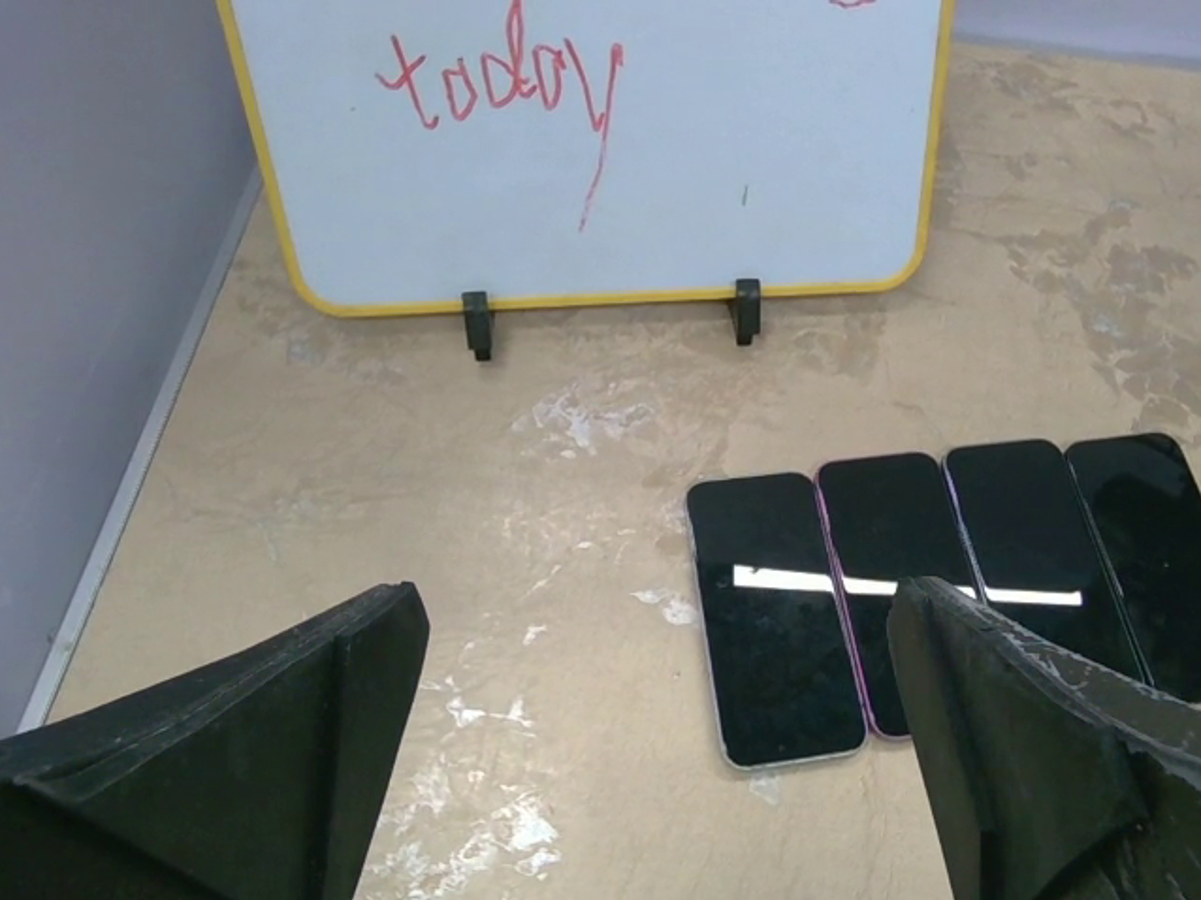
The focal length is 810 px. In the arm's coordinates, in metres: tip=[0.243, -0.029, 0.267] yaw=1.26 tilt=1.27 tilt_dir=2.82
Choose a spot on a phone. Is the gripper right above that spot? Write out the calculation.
Phone: at (787, 705)
Going straight down, the gripper lands at: (658, 746)
Error right in the image ≈ 0.061 m
Error up in the image ≈ 0.019 m
Image right, in the arm's axes = (cos(yaw), sin(yaw)) = (cos(1.26), sin(1.26)) = (0.306, 0.952)
Image up, in the arm's axes = (-sin(yaw), cos(yaw)) = (-0.952, 0.306)
Move = error right × image right + error up × image up = 0.061 × (0.306, 0.952) + 0.019 × (-0.952, 0.306) = (0.001, 0.064) m
Goal = tip + move = (0.243, -0.029) + (0.001, 0.064) = (0.244, 0.035) m
Distance to move = √(0.001² + 0.064²) = 0.064 m
Lined up (within 0.02 m)? 0.064 ≥ 0.02, so no
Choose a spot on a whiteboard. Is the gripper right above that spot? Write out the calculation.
Whiteboard: at (539, 151)
Going straight down, the gripper lands at: (658, 746)
Error right in the image ≈ -0.068 m
Error up in the image ≈ 0.276 m
Image right, in the arm's axes = (cos(yaw), sin(yaw)) = (cos(1.26), sin(1.26)) = (0.306, 0.952)
Image up, in the arm's axes = (-sin(yaw), cos(yaw)) = (-0.952, 0.306)
Move = error right × image right + error up × image up = -0.068 × (0.306, 0.952) + 0.276 × (-0.952, 0.306) = (-0.284, 0.020) m
Goal = tip + move = (0.243, -0.029) + (-0.284, 0.020) = (-0.041, -0.009) m
Distance to move = √((-0.284)² + 0.020²) = 0.285 m
Lined up (within 0.02 m)? 0.285 ≥ 0.02, so no
